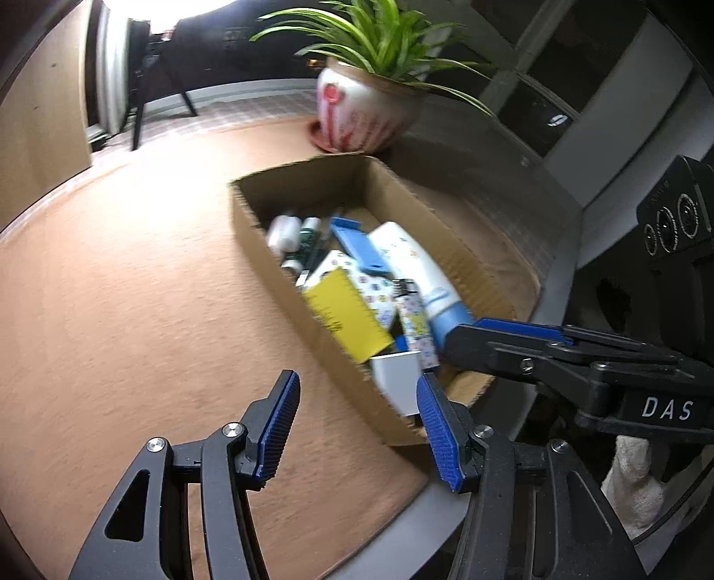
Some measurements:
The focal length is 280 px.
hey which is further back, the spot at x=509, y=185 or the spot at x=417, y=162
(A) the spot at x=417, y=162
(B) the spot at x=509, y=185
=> B
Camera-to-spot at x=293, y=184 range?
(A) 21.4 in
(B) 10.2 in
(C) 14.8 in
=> B
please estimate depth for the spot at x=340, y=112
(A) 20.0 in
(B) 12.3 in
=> B
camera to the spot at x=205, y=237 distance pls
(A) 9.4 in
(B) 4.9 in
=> A
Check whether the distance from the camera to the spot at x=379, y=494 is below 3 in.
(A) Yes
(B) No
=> B
